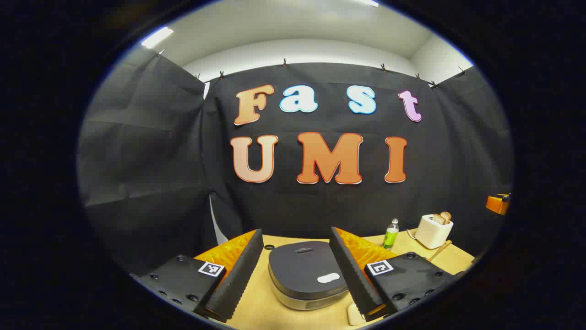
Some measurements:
Question: What is the depth value of the point at 408,200?
A. 31.8 centimeters
B. 69.3 centimeters
Answer: B

Question: Now find how far the point at 332,173 is from the point at 189,180.
A. 89.0 centimeters
B. 45.1 centimeters
Answer: A

Question: For this image, is the point at 332,173 less than 50 centimeters away from the camera?
A. Yes
B. No
Answer: B

Question: how far apart the point at 379,244 and the point at 230,156
A. 111.0 centimeters
B. 58.0 centimeters
Answer: A

Question: Estimate how far from the lens the point at 230,156 is.
A. 176.4 centimeters
B. 92.1 centimeters
Answer: B

Question: What is the distance between the camera and the point at 379,244?
A. 42.0 centimeters
B. 84.6 centimeters
C. 59.6 centimeters
D. 29.6 centimeters
Answer: C

Question: In this photo, does the point at 189,180 lie less than 200 centimeters from the point the shot was taken from?
A. No
B. Yes
Answer: B

